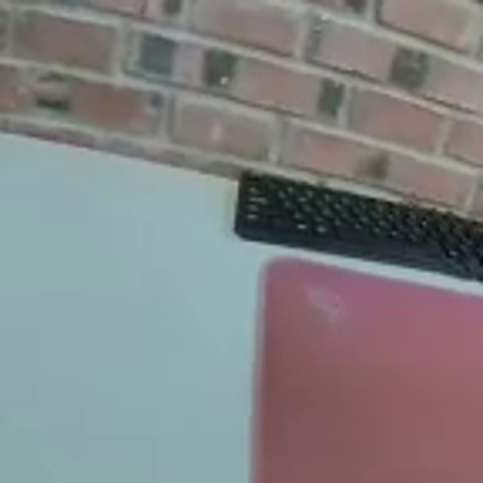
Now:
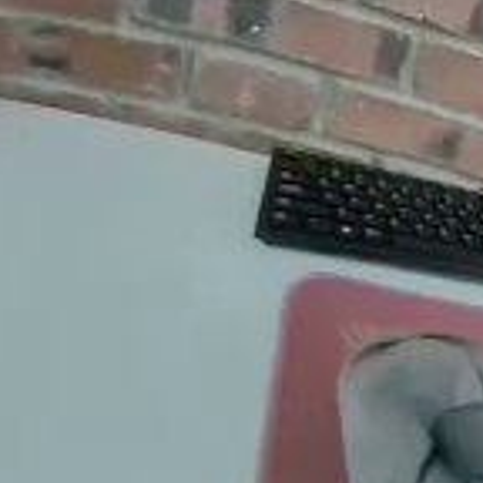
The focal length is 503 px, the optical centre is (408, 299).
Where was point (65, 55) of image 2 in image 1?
[66, 98]
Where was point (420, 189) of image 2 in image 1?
[357, 201]
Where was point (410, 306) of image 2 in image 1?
[353, 279]
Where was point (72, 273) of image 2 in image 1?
[103, 254]
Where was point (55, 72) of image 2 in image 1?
[57, 112]
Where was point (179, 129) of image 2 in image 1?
[162, 159]
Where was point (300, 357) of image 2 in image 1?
[276, 305]
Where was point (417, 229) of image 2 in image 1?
[357, 229]
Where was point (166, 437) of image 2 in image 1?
[190, 347]
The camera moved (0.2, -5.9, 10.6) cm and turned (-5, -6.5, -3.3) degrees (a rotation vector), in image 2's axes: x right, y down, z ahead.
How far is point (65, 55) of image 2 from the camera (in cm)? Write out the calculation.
In image 1: (66, 98)
Lens distortion: too large to triangulate
Depth by eye ≈ 35.5 cm
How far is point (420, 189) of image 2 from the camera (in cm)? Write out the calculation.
In image 1: (357, 201)
Lens distortion: small
Corrected for the turn = (357, 201) rotated by (5, 6.5, 3.3) degrees = (421, 154)
Shift in y = 154 - 189 = -35 px
Pixels from centre = 154 - 299 = -145 px
Depth = (focal length · move down - pixels from centre · move ahead) / shift = (503 · (-5.9) - (-145) · 10.6) / (-35) = (-2967.7 - (-1537)) / (-35) = -1430.7 / (-35) = 40.9 cm
